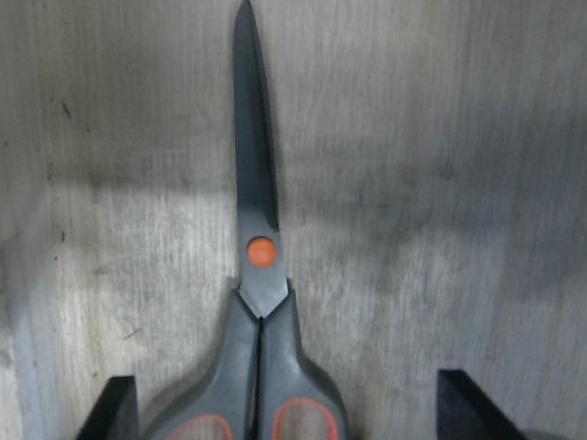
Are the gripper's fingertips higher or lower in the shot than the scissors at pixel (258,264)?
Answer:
Lower.
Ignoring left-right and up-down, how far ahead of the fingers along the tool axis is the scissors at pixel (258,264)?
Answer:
1.7 cm.
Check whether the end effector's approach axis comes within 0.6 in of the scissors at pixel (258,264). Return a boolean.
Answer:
False
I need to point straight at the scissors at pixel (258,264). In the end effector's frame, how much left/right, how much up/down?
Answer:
0.7 cm to the left / 3.4 cm up.
